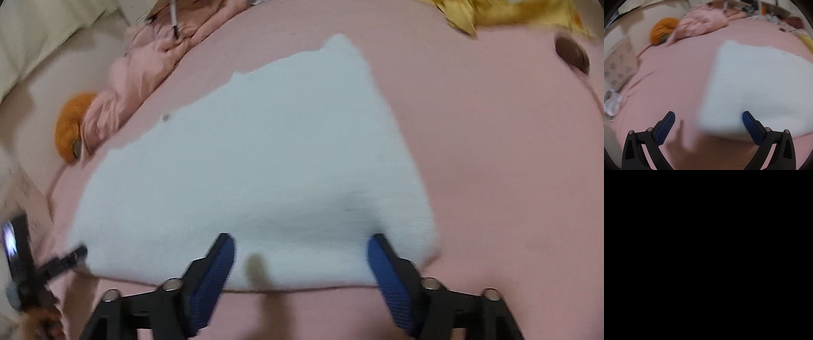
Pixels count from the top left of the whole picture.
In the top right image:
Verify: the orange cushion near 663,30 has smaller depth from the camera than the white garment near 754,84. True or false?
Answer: false
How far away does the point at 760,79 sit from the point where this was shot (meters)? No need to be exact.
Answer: 0.14
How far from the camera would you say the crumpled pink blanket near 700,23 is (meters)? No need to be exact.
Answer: 0.39
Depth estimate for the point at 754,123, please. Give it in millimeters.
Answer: 74
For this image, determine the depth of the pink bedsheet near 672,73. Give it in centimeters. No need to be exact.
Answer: 23
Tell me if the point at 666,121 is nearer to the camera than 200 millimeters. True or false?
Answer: true
